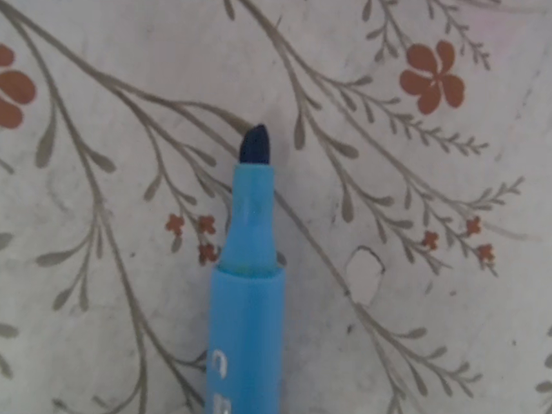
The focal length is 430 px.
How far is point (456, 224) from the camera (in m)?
0.097
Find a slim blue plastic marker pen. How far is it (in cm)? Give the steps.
Pixel: (246, 282)
Endpoints: (207, 365), (280, 369)
Span in the image = √((280 − 207)² + (369 − 365)²) = 73 px
Physical span ≈ 1.4 cm
Depth = focal length × physical span ÷ span in the image = 430 × 1.4 ÷ 73 = 8.2 cm
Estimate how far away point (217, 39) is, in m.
0.088
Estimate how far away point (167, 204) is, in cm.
9.1
